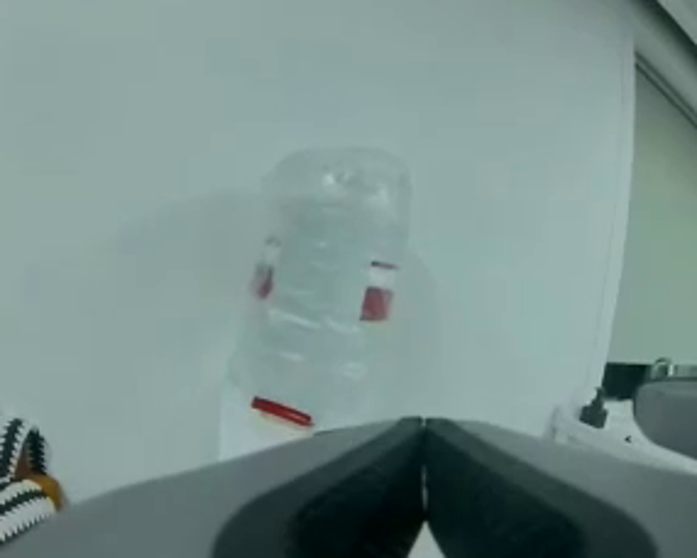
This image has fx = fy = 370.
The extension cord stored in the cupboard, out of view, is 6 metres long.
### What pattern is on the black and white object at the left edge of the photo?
Jagged stripes

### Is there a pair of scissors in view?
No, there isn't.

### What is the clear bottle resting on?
The clear bottle is resting on a plain white surface.

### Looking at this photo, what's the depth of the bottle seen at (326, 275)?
57.9cm

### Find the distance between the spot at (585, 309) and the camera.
111.3cm

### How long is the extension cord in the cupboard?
The extension cord is 6 metres long.

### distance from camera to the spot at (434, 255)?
93.4cm

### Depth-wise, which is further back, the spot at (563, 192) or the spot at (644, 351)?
The spot at (644, 351)

